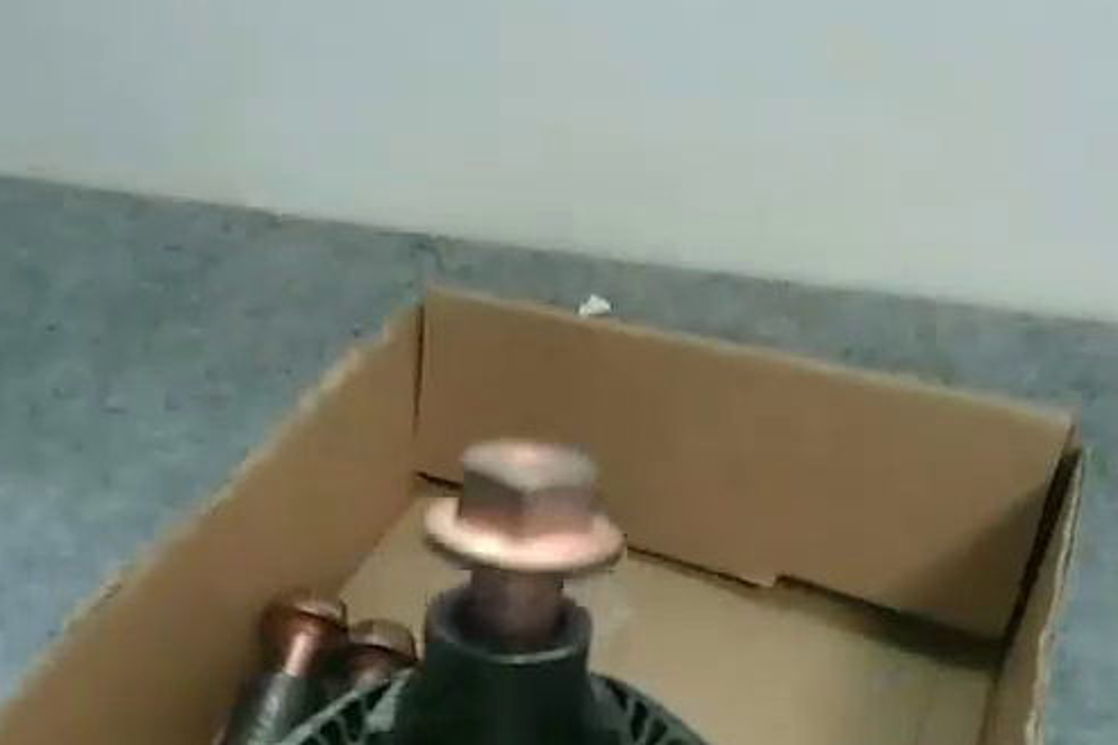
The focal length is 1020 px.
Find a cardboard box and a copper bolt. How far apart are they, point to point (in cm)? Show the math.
Cardboard box: pixel (837, 589), depth ~ 23.0 cm
Copper bolt: pixel (301, 623), depth ~ 22.1 cm
Difference in the image plane ~ 11.8 cm
Depth difference = 23.0 - 22.1 = 0.9 cm
Distance = sqrt(difference in the image plane**2 + depth difference**2) = sqrt(11.8**2 + 0.9**2) = 11.8 cm
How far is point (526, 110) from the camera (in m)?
0.341
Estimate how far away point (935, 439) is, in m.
0.208
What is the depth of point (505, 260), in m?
0.364
